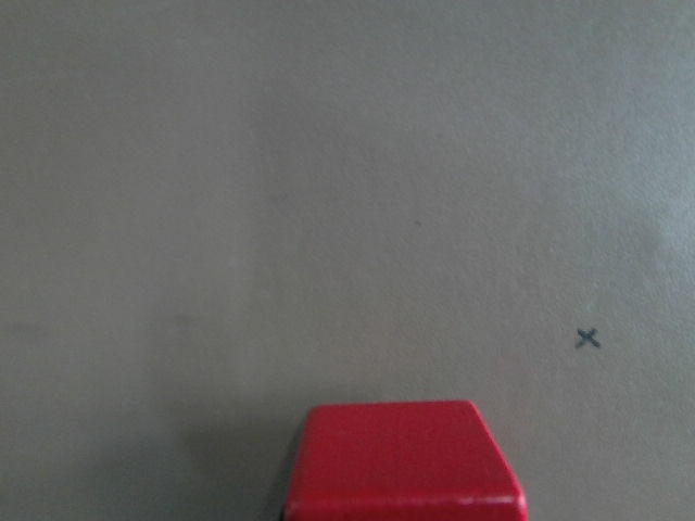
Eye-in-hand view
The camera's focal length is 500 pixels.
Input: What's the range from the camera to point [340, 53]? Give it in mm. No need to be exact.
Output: approximately 166 millimetres
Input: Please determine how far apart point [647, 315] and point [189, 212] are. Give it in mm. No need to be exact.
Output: approximately 158 millimetres
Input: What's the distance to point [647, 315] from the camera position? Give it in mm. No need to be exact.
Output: approximately 170 millimetres
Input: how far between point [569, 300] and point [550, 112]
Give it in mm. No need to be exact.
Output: approximately 63 millimetres
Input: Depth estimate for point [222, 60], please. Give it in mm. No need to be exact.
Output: approximately 166 millimetres
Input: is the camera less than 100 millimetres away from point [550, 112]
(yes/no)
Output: no
